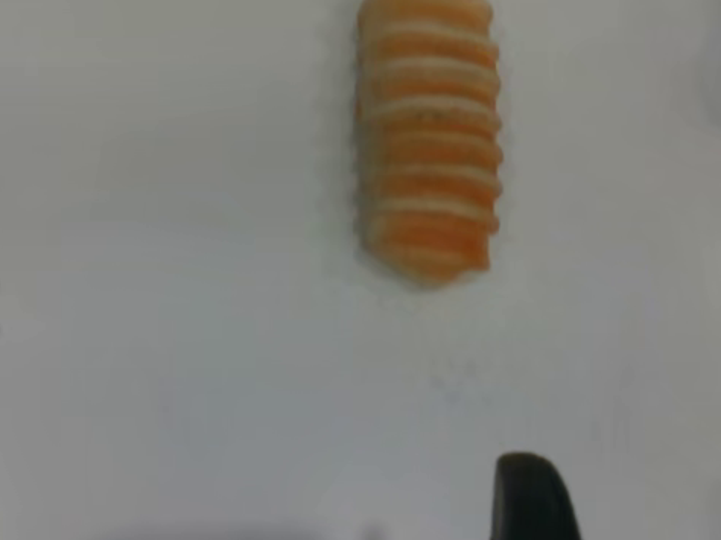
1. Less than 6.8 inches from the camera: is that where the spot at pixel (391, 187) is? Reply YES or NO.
NO
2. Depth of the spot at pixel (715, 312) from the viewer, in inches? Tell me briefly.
16.3 inches or so.
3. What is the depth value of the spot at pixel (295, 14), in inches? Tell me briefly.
Approximately 17.0 inches.
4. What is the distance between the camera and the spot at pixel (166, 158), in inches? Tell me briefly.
Estimated at 15.6 inches.
